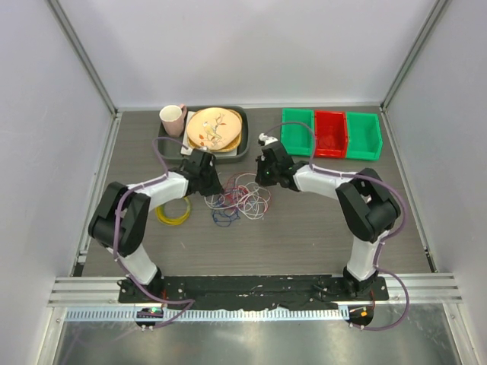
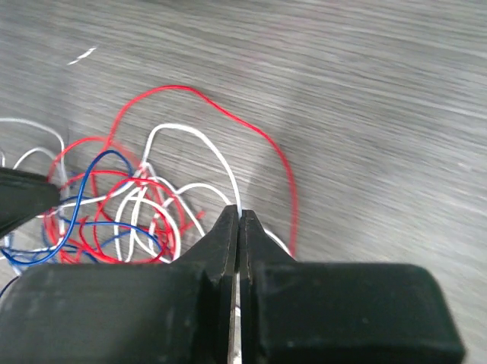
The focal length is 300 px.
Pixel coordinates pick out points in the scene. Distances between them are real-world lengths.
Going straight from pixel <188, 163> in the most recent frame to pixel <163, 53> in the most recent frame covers 0.07 m.
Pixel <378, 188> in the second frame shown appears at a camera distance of 0.16 m.
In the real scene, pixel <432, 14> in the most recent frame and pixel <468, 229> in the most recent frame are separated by 0.11 m, point to point.
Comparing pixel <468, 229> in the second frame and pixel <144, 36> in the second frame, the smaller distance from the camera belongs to pixel <468, 229> in the second frame.
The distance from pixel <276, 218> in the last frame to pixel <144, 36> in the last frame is 0.14 m.
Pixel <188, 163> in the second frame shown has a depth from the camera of 0.19 m.
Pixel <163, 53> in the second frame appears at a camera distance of 0.18 m.
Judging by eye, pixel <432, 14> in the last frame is 0.14 m from the camera.
